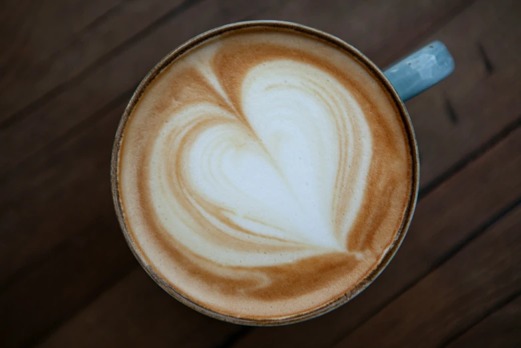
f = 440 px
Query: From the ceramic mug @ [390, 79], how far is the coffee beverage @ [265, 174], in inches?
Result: About 2.0 inches.
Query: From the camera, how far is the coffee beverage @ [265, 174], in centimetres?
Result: 14.1 centimetres.
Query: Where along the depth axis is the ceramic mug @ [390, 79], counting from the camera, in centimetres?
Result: 14.2 centimetres, roughly.
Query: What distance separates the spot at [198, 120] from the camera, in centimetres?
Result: Its depth is about 13.9 centimetres.
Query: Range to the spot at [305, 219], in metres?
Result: Roughly 0.142 metres.
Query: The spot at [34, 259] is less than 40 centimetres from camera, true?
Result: yes
